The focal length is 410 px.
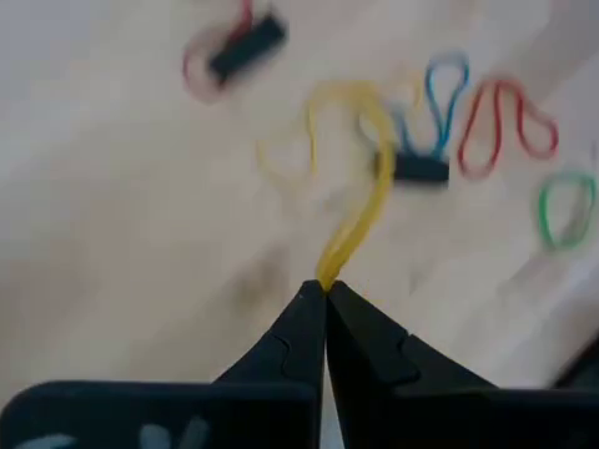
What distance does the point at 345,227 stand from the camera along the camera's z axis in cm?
29.6

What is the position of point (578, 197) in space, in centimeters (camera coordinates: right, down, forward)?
(23.2, -2.2, 35.1)

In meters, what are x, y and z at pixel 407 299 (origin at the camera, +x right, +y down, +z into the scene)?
(0.080, 0.057, 0.308)

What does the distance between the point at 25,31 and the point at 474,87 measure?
323mm

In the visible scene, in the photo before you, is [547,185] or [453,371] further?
[547,185]

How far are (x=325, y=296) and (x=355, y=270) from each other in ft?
0.678

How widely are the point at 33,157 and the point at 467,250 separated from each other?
1.033 ft

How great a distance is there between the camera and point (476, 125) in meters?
0.327

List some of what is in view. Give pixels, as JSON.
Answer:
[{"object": "yellow rubber band", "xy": [355, 225]}]

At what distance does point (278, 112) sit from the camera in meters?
0.286

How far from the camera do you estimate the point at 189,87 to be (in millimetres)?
270

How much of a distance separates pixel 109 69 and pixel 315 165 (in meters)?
0.152

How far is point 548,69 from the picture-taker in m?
0.346

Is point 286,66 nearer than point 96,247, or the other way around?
point 96,247

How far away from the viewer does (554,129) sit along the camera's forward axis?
1.137 ft

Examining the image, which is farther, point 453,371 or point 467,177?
point 467,177

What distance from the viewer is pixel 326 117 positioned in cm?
29.5

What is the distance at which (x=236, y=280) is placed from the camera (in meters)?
0.275
